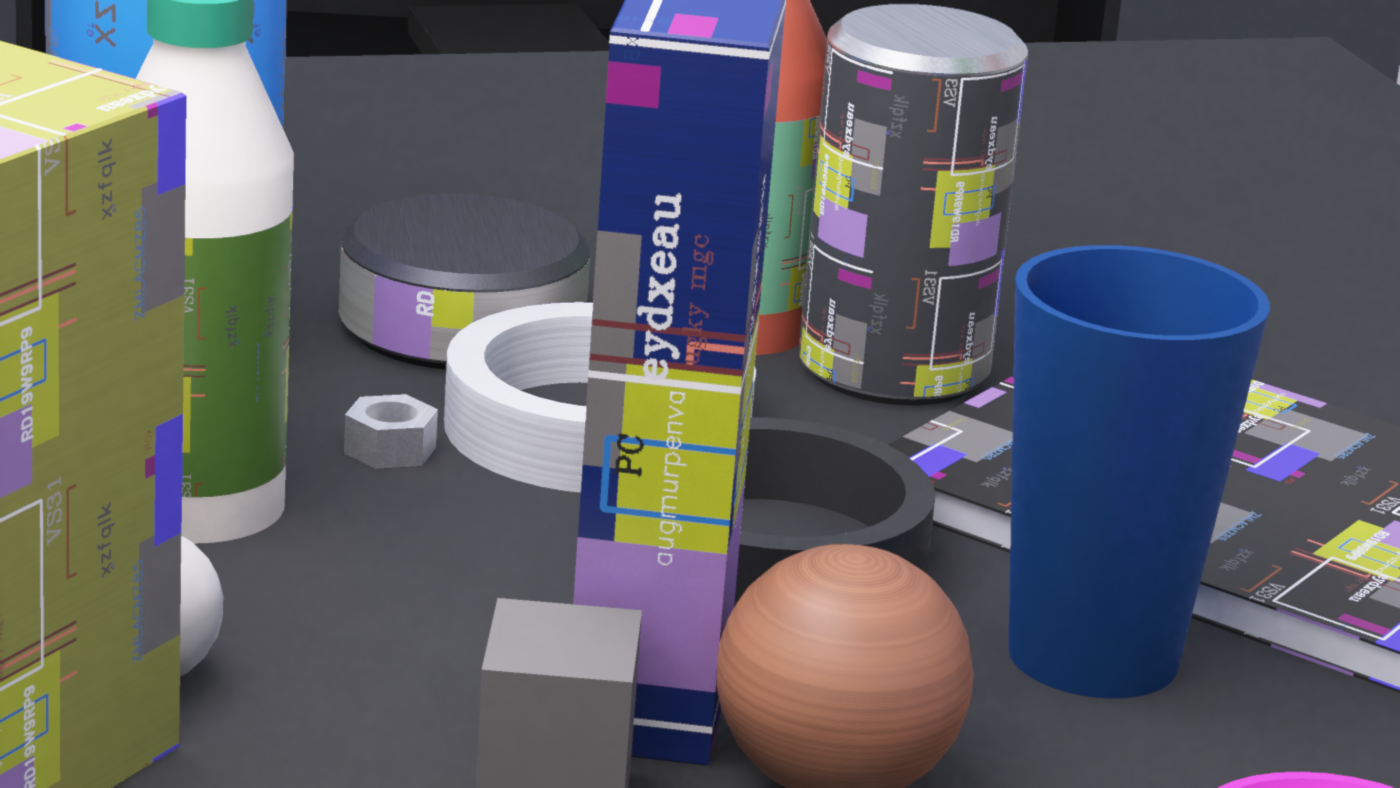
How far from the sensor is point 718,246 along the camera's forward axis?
82.3cm

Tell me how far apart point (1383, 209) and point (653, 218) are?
1.921ft

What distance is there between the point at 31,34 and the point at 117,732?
1525mm

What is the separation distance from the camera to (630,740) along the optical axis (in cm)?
85.0

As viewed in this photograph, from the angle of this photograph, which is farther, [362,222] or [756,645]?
[362,222]

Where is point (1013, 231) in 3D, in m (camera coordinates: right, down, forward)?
(0.121, -0.062, 1.277)

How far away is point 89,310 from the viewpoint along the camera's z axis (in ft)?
2.584

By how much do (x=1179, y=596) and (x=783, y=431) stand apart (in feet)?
0.511

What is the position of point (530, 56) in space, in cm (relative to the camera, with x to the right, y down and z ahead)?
(-7.3, -14.6, 143.5)

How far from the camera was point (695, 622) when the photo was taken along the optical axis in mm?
864

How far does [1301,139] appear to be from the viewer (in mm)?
1407

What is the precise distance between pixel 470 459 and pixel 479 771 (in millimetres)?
230

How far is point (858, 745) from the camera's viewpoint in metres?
0.835

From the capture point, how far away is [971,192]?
1.084m

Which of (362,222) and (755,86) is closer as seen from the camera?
(755,86)

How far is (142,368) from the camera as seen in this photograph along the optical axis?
81.2cm
